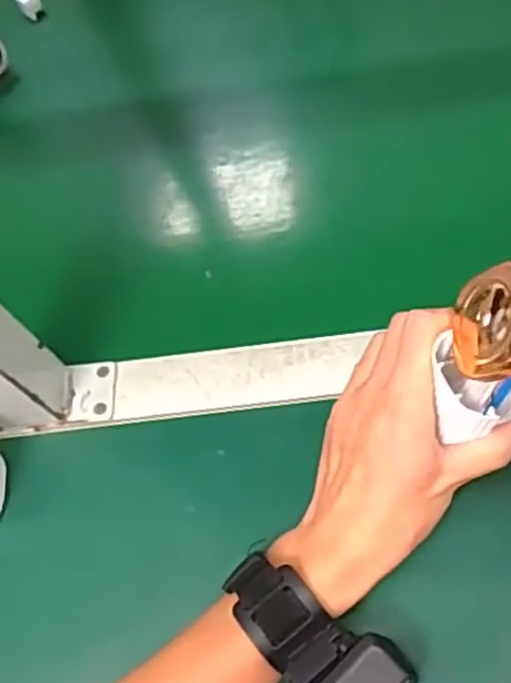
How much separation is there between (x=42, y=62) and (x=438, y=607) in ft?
1.77

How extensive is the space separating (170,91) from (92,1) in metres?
0.10

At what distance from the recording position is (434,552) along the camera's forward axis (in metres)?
0.38

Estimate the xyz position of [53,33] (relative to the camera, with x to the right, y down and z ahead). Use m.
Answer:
(-0.165, -0.257, 0.660)

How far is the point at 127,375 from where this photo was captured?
1.542 feet

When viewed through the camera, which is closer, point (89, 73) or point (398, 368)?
point (398, 368)

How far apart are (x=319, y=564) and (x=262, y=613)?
0.03 m

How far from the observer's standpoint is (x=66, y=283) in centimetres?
53.8

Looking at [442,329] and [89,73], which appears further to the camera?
[89,73]

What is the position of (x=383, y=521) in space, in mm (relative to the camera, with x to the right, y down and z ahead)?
(62, 87, 339)

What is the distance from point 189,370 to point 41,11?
1.243ft

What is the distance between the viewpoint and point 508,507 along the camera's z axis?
37.6 centimetres

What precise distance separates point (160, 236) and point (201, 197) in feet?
0.22

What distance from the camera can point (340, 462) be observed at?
36.1 centimetres

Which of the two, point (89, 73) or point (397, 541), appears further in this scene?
point (89, 73)

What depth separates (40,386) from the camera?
453 mm

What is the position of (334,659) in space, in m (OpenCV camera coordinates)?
(0.037, 0.149, 0.329)

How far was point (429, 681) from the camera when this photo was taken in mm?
353

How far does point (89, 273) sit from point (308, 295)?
0.22 m

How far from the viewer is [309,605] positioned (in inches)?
12.87

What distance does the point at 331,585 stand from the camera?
1.098 feet
